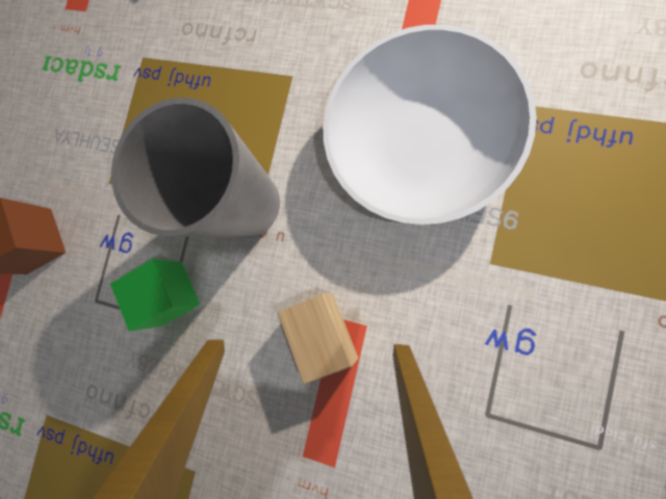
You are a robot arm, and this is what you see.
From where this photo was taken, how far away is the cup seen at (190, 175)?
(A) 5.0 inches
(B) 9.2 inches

B

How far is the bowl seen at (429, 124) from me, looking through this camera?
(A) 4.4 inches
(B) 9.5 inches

B

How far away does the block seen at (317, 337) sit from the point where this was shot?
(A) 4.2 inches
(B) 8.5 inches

B

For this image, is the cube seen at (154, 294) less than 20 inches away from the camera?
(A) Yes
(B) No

A

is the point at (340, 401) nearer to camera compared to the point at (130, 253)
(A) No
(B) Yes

B

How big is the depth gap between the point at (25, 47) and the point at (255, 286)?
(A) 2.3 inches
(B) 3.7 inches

A

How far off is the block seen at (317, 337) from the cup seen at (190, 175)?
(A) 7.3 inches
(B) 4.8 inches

B

